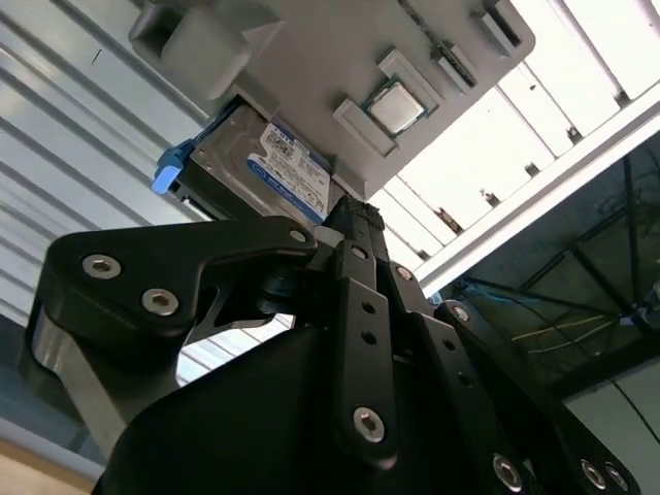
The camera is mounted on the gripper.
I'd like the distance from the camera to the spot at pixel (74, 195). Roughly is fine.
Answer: 371 mm.
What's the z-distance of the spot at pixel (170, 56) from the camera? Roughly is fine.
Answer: 173 mm.
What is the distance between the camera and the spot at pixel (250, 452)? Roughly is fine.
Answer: 61 mm.
